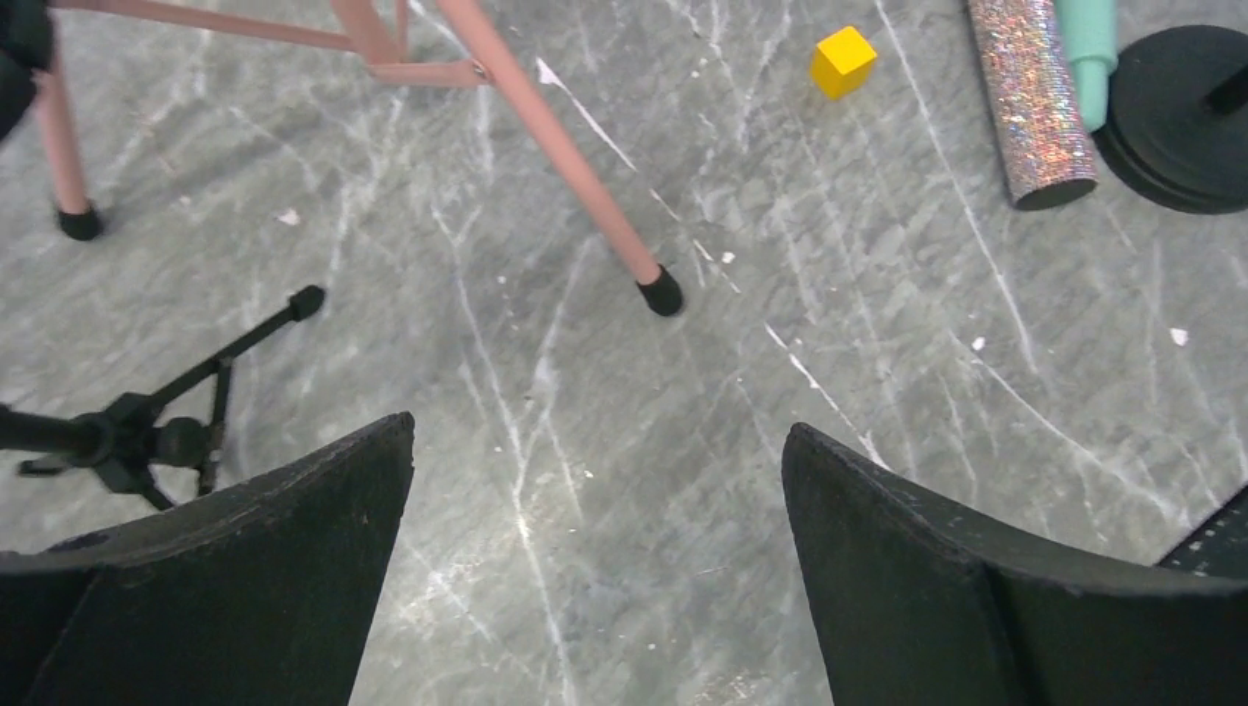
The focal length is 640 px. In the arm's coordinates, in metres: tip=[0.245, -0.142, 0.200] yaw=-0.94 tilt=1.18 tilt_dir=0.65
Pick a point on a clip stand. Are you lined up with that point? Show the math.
Clip stand: pixel (111, 441)
Going straight down, the gripper lands at: (624, 494)
Gap right in the image: about -0.208 m
Gap up in the image: about 0.012 m
Image right, in the arm's axes = (cos(yaw), sin(yaw)) = (cos(-0.94), sin(-0.94)) = (0.590, -0.808)
Image up, in the arm's axes = (-sin(yaw), cos(yaw)) = (0.808, 0.590)
Move = gap right * image right + gap up * image up = -0.208 * (0.590, -0.808) + 0.012 * (0.808, 0.590) = (-0.113, 0.175) m
Goal = tip + move = (0.245, -0.142) + (-0.113, 0.175) = (0.132, 0.033) m
Distance to move = sqrt((-0.113)^2 + 0.175^2) = 0.208 m
Lined up (within 0.02 m)? 0.208 >= 0.02, so no
